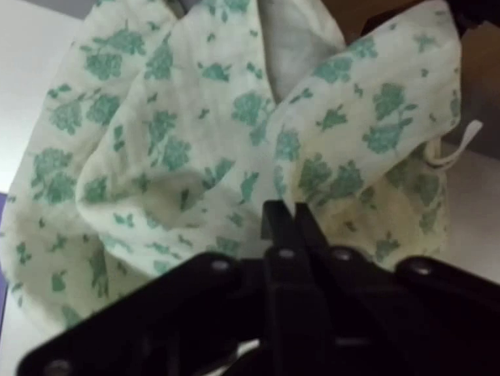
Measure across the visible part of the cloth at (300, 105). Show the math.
Real size ≈ 17.6 cm
Edge pixels: (22, 160), (458, 74)
Size in the image = √((458 - 22)² + (160 - 74)²) = 444 px
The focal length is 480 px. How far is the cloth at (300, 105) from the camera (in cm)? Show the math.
Depth = focal length · real size / size in the image = 480 · 17.6 / 444 = 19.0 cm
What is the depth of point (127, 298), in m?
0.107
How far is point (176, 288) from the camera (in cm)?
11.0
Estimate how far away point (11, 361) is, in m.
0.241
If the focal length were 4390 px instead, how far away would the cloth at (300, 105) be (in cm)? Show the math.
Depth = focal length · real size / size in the image = 4390 · 17.6 / 444 = 174.0 cm
